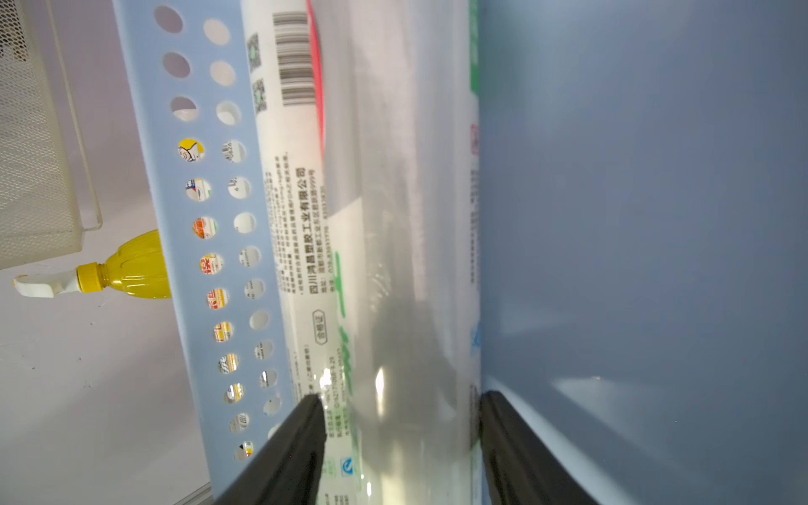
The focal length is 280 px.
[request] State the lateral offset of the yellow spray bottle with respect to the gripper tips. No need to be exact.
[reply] left 31 cm
